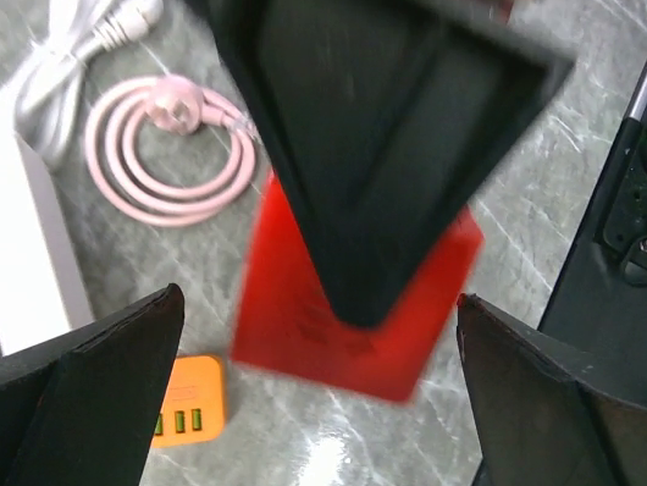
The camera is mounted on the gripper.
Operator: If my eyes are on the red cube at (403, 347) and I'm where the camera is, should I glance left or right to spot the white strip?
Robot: left
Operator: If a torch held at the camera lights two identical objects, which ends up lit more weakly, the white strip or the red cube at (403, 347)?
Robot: the white strip
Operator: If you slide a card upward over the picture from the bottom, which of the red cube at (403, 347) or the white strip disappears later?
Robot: the white strip
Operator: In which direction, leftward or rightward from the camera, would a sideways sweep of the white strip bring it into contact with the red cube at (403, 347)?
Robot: rightward
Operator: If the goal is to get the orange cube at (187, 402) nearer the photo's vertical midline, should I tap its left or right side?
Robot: left
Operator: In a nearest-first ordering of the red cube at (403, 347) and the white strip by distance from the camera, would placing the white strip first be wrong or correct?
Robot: wrong
